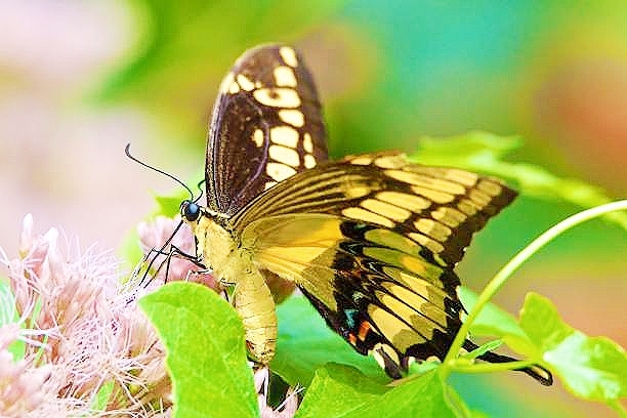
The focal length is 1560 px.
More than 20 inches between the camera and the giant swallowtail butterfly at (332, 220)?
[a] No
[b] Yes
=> a
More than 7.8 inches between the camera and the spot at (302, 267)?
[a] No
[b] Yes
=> b
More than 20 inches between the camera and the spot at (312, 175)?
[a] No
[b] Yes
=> a
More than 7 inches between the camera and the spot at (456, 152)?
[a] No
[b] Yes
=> b
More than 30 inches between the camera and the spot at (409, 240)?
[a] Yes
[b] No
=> b
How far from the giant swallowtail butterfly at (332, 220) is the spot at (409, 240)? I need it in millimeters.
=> 17 millimeters
